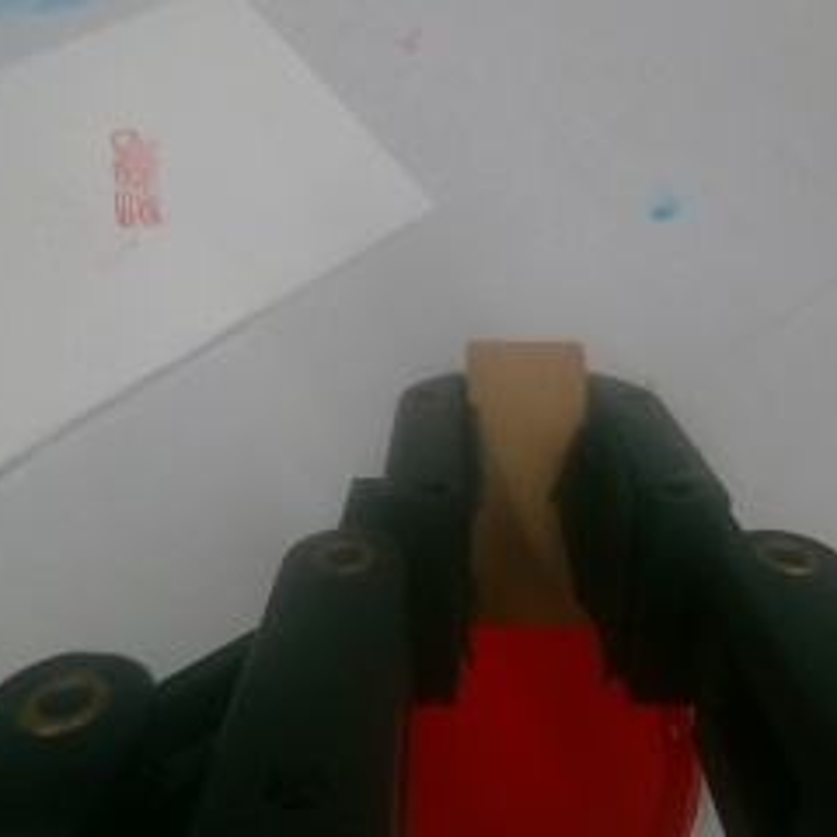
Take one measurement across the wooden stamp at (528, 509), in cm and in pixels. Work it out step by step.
Physical size: about 3.6 cm
Opposite edges: (528, 343), (528, 626)
Size in pixels = 626 - 343 = 283 px
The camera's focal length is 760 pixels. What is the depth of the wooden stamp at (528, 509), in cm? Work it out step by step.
Distance = focal length * physical size / size in pixels = 760 * 3.6 / 283 = 9.7 cm
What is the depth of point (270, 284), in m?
0.20
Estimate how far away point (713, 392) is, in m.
0.20
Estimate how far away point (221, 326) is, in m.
0.19
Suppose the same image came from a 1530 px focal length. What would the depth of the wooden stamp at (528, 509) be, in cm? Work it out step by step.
Distance = focal length * physical size / size in pixels = 1530 * 3.6 / 283 = 19.5 cm
